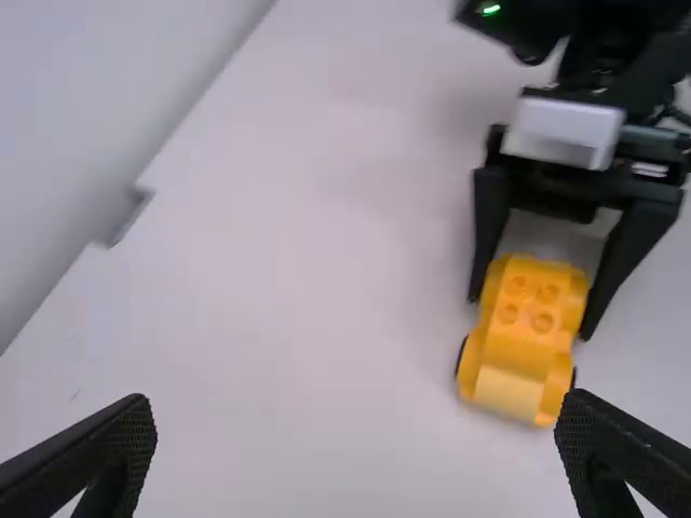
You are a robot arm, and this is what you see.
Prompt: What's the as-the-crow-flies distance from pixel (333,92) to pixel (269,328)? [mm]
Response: 238 millimeters

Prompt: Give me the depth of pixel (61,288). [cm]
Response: 35.7 centimeters

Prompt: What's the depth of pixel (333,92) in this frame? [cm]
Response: 40.3 centimeters

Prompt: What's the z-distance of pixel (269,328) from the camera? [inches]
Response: 11.7 inches

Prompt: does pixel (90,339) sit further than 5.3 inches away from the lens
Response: yep

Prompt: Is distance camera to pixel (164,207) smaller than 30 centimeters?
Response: nope

